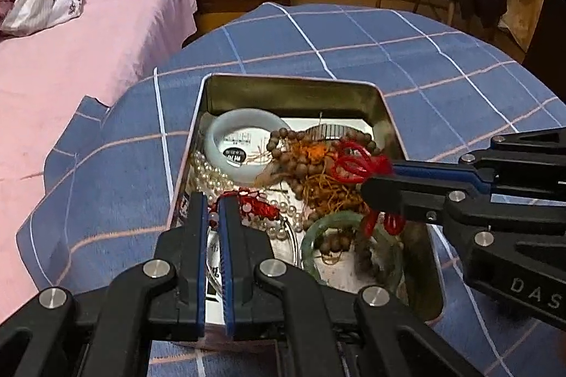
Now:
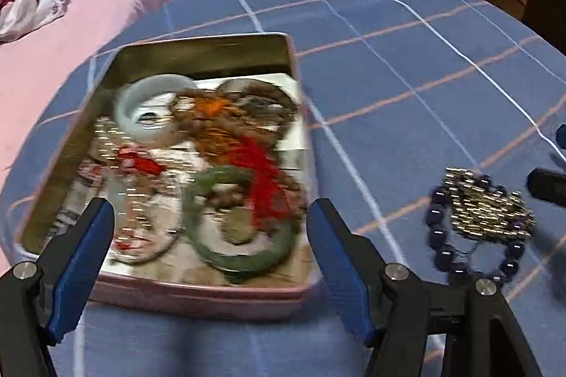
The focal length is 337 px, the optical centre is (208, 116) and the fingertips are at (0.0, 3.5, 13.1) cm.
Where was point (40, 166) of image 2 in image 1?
[114, 196]
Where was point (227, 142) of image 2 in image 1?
[335, 189]
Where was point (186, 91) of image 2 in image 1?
[285, 132]
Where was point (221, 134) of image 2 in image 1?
[329, 181]
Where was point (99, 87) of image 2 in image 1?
[197, 118]
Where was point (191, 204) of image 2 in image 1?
[308, 251]
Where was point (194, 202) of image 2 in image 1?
[310, 248]
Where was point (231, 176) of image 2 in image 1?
[340, 223]
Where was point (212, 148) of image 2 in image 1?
[316, 193]
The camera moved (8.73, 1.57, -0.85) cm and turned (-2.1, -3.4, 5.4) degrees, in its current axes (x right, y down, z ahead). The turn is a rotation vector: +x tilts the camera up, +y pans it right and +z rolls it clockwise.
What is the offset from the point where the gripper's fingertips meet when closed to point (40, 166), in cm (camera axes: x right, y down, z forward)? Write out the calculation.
In image 1: (114, 196)
Lens distortion: too large to triangulate
Estimated depth ≈ 24.7 cm
Right of the camera ≈ -13.7 cm
Down from the camera ≈ 4.1 cm
From the fingertips = (right, down, depth) − fingertips = (-13.7, 4.1, 24.7) − (0.0, 3.5, 13.1) = (-13.7, 0.6, 11.6) cm
Would the fingertips close on that exact spot? no
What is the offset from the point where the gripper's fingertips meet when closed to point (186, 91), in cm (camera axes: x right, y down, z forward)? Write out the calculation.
In image 1: (285, 132)
Lens distortion: small
Corrected for the turn = (285, 132) rotated by (2.1, 3.4, -5.4) degrees = (307, 111)
Shift in x = 307 − 186 = 121 px
Pixels from centre = 307 − 208 = 99 px
Depth = (focal length × move right − pixels from centre × move ahead) ÷ shift = (337 × 8.73 − 99 × (-0.85)) ÷ 121 = (2942.01 − (-84.15)) ÷ 121 = 3026.16 ÷ 121 = 25.0 cm
Right of the camera = (x − centre x) × depth ÷ focal length = (186 − 208) × 25.0 ÷ 337 = -1.6 cm
Down from the camera = (y − centre y) × depth ÷ focal length = (91 − 116) × 25.0 ÷ 337 = -1.9 cm
From the fingertips = (right, down, depth) − fingertips = (-1.6, -1.9, 25.0) − (0.0, 3.5, 13.1) = (-1.6, -5.4, 11.9) cm
Would the fingertips close on that exact spot? no
